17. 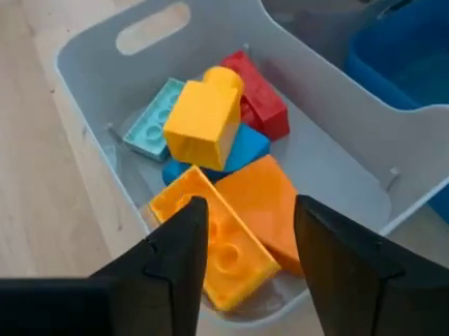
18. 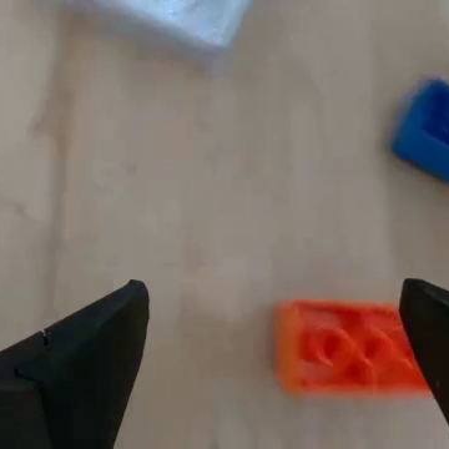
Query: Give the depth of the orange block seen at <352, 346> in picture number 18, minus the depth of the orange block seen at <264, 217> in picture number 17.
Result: -1.3 in
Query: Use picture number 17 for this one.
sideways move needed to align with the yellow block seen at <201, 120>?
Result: left by 0.7 in
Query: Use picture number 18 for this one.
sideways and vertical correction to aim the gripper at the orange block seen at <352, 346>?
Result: right by 1.2 in, down by 1.4 in
